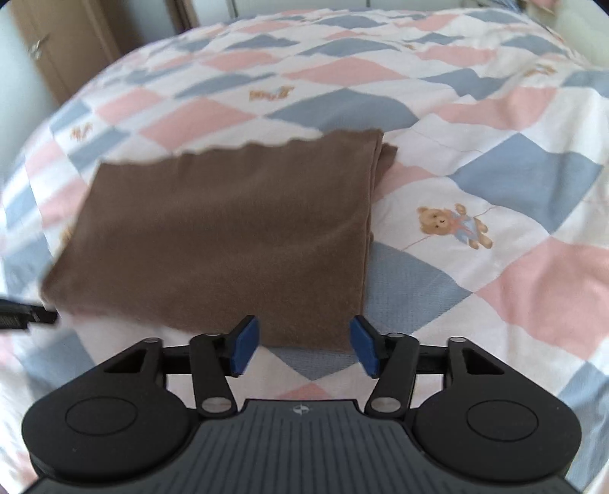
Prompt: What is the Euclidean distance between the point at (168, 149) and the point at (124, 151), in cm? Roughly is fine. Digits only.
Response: 11

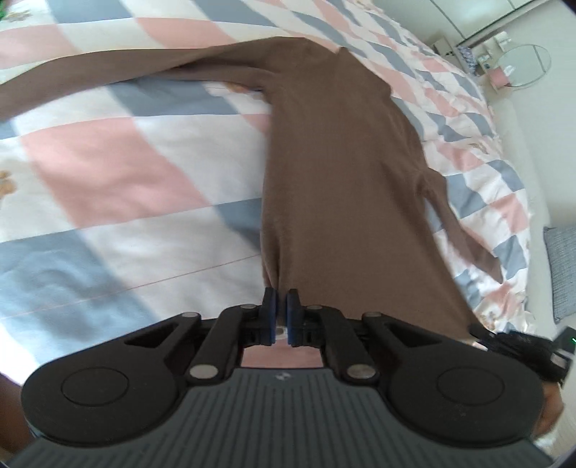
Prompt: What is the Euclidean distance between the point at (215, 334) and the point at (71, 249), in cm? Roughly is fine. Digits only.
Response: 17

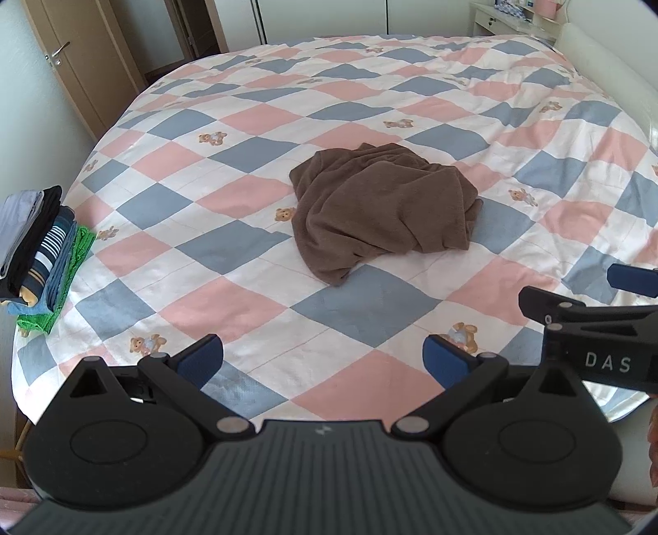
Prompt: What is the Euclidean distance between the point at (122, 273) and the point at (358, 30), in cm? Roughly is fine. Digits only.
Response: 211

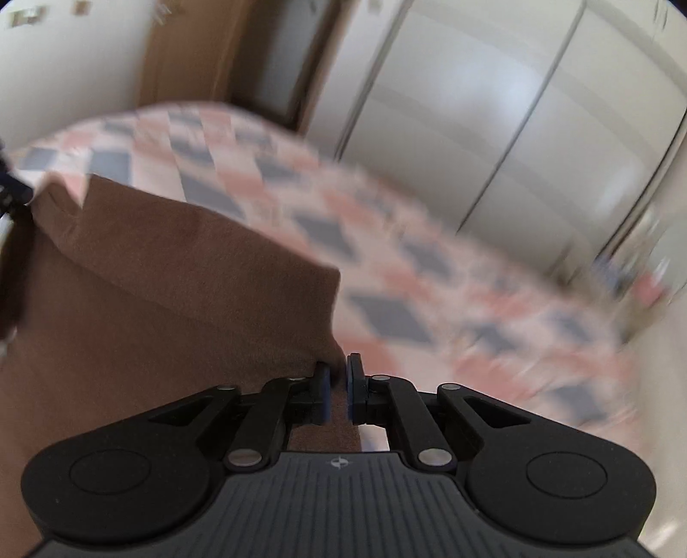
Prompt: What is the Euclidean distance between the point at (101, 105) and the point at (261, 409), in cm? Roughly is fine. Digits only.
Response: 219

